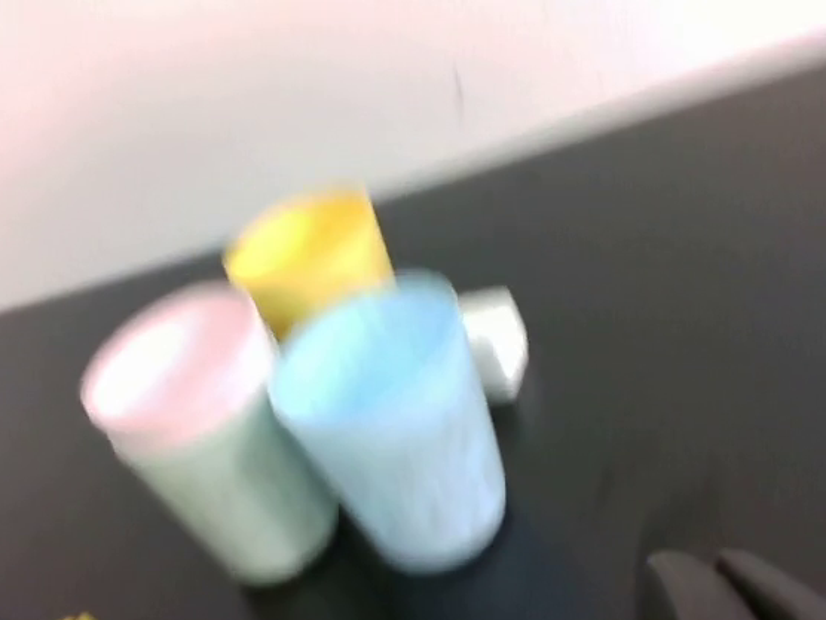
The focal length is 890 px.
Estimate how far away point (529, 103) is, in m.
0.583
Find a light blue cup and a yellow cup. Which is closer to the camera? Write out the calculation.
Light blue cup: pixel (375, 387), depth: about 36.1 cm
Yellow cup: pixel (326, 226), depth: about 46.8 cm
Compare the depths: 36.1 < 46.8
Closer: light blue cup
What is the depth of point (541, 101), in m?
0.581
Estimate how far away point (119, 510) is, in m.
0.452
